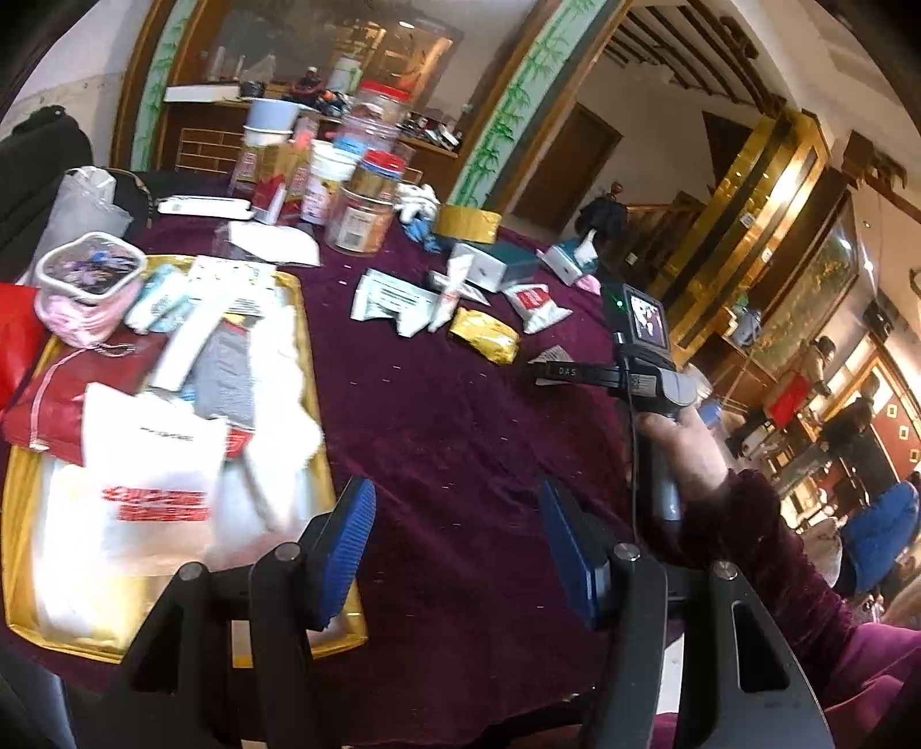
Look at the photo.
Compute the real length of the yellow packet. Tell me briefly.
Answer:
Approximately 7.9 centimetres.
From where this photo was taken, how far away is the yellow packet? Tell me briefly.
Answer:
Somewhere near 38.0 centimetres.
